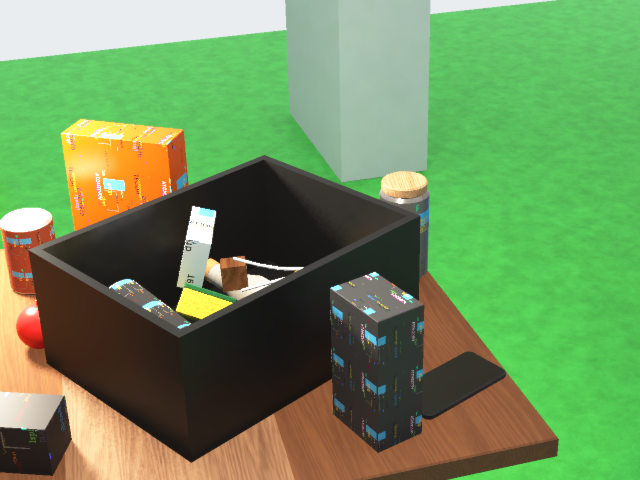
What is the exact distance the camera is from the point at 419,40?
4.05 m

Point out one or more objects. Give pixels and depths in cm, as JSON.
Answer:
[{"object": "box", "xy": [197, 247], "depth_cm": 142.1}, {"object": "can", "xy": [22, 238], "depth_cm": 160.2}]

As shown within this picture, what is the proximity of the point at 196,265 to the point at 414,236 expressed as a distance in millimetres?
285

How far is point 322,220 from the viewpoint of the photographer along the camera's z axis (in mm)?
1592

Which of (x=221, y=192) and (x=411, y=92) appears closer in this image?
(x=221, y=192)

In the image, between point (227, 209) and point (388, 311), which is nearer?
point (388, 311)

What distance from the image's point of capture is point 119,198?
5.508 ft

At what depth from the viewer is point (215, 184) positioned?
158.6cm

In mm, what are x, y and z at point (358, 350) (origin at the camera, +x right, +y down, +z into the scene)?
(44, 125, 1275)

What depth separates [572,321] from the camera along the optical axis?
331.6 centimetres

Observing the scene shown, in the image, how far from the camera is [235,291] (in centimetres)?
151.7

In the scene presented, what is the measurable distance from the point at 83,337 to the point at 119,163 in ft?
1.16

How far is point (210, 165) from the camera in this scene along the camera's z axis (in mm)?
4396

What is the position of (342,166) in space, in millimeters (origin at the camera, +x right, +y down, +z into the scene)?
(84, -273, 4187)

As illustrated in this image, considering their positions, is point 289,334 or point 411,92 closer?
point 289,334

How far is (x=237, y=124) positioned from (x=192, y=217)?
131.45 inches

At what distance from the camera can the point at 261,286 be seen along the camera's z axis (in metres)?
1.44

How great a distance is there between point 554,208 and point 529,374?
105.4 centimetres
